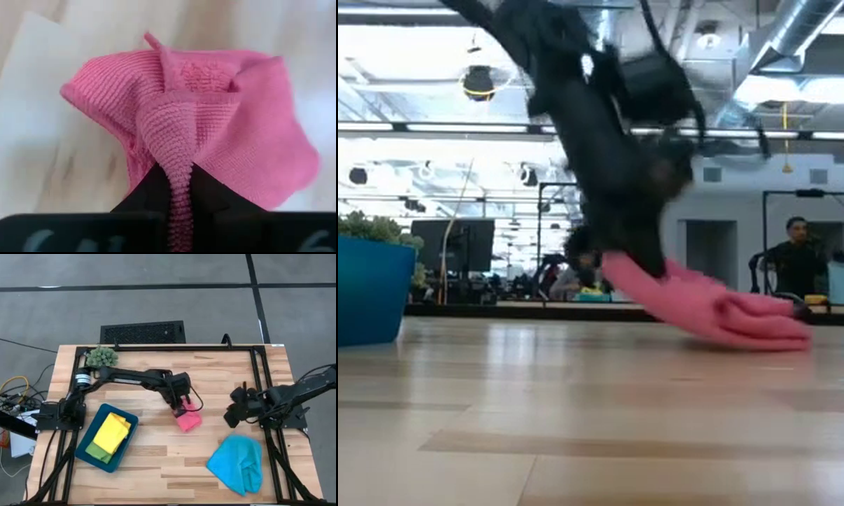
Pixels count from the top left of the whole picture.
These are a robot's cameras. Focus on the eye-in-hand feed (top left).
lens-to-surface at (77, 56) distance: 0.14 metres
proximity winner the surface at (302, 51) vs the pink towel at pixel (179, 175): the pink towel at pixel (179, 175)
distance from camera to the surface at (191, 232): 0.08 metres
est. distance the pink towel at pixel (179, 175) to the surface at (297, 218): 0.05 metres
closest between the surface at (297, 218) and the surface at (283, 120): the surface at (297, 218)
the surface at (65, 15) distance to camera: 0.13 metres
3D dist the surface at (191, 232) to the surface at (88, 149): 0.09 metres
depth reading for the surface at (88, 149): 0.14 metres
